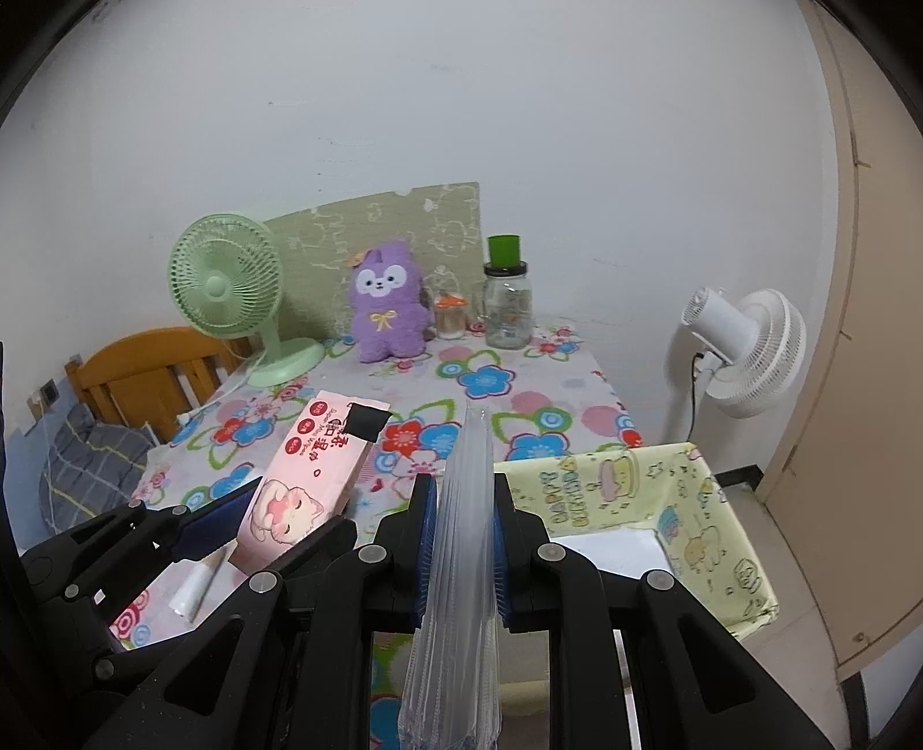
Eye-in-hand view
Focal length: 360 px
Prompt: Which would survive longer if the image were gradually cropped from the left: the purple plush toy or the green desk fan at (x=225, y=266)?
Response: The purple plush toy.

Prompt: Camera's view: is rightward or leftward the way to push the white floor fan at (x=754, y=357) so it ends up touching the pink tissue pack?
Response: Leftward.

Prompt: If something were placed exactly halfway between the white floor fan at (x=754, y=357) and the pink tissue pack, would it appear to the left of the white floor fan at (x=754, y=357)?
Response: Yes.

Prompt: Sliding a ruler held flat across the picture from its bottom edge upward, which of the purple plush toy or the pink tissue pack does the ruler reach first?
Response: The pink tissue pack.

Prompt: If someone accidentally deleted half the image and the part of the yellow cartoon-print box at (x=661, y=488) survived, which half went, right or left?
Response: Left.

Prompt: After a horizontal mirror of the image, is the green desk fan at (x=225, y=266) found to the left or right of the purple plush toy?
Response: Right.

